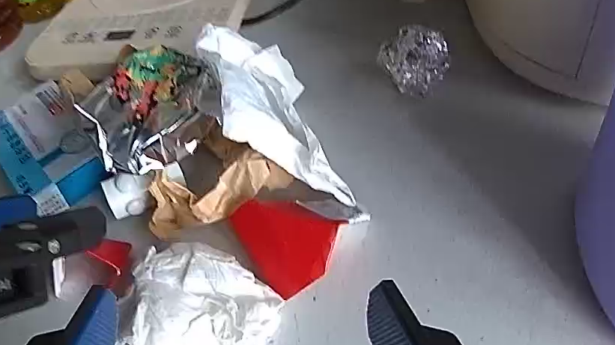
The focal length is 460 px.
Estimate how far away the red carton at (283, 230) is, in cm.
20.6
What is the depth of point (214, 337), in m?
0.185
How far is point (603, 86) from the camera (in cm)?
23.5
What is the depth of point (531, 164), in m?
0.234
